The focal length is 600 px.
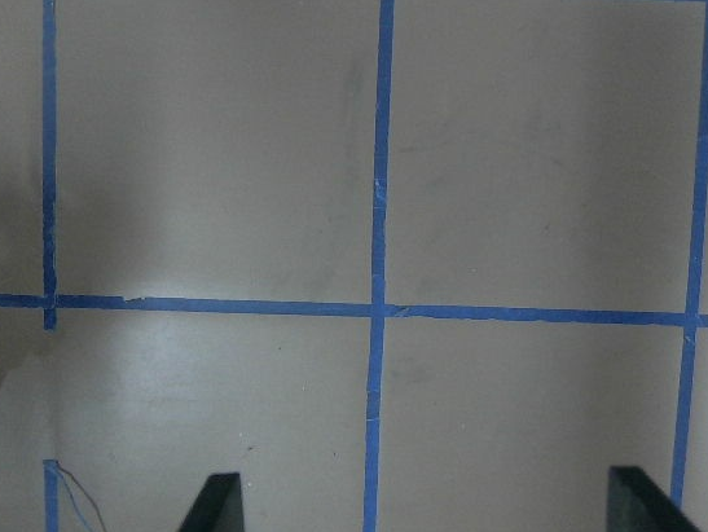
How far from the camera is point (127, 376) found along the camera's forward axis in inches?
18.27

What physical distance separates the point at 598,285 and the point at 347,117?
0.741 feet

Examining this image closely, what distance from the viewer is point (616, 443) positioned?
0.458 m

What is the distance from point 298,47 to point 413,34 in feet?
0.276

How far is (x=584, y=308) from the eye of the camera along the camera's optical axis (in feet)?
1.474

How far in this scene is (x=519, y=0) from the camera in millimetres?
431

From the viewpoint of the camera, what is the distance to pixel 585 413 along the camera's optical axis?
17.97 inches

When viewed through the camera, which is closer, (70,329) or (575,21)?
(575,21)

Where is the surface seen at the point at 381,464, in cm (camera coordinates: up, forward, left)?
(-15.3, 46.4, -2.1)

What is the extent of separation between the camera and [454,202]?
44.5 cm

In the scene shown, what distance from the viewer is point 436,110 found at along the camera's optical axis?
44.0 cm

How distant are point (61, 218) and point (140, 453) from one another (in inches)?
7.40

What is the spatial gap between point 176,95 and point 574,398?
37.4 cm

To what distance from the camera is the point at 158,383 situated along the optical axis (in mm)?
464

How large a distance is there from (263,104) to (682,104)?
0.308 metres

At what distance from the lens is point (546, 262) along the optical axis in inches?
17.59

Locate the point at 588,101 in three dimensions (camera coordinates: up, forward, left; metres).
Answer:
(0.121, 0.436, -0.172)

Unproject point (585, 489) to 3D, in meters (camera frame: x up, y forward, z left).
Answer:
(-0.174, 0.462, -0.180)
